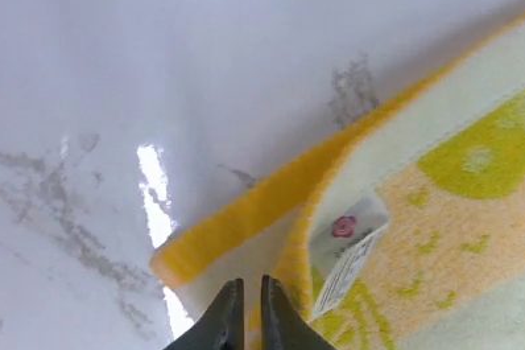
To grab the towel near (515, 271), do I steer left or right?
Right.
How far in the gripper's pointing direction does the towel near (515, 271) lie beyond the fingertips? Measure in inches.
0.9 inches.
